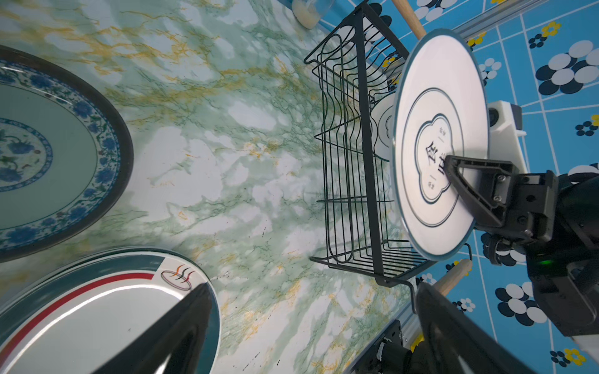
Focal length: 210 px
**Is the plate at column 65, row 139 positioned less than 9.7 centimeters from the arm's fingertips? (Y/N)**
N

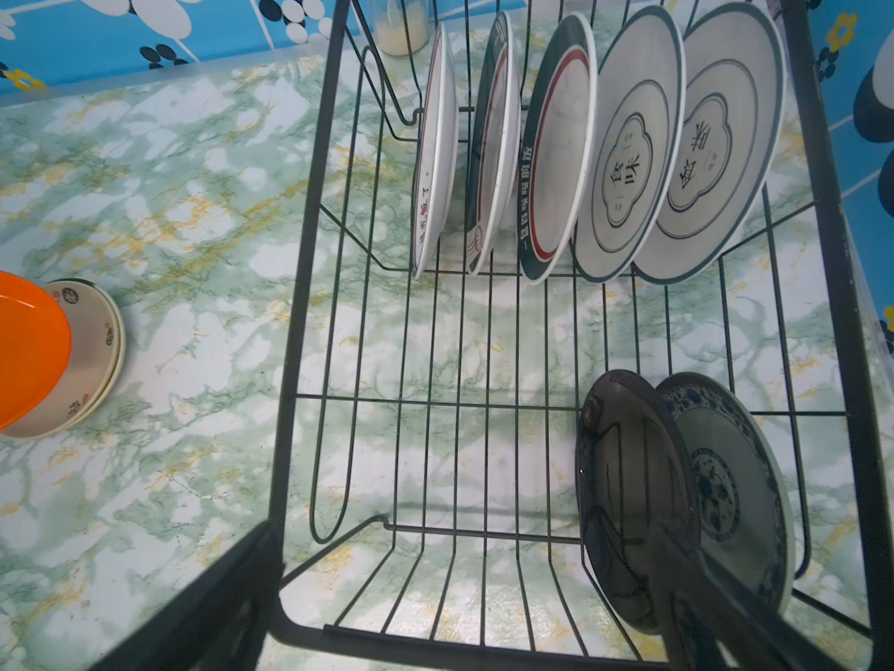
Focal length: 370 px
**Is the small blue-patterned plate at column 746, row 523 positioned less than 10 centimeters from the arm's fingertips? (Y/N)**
N

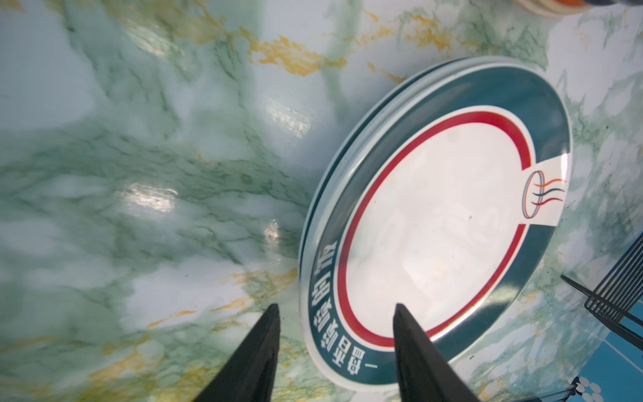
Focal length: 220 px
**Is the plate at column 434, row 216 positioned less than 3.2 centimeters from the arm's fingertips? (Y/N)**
N

